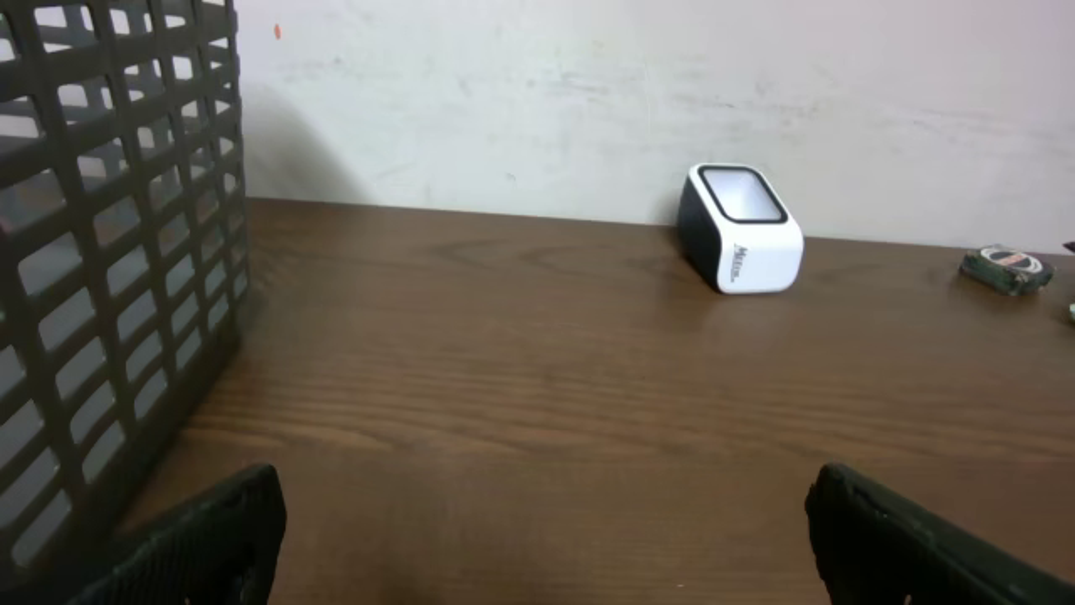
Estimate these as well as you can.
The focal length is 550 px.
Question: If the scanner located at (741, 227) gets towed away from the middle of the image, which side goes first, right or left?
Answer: right

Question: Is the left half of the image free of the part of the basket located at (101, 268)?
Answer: no

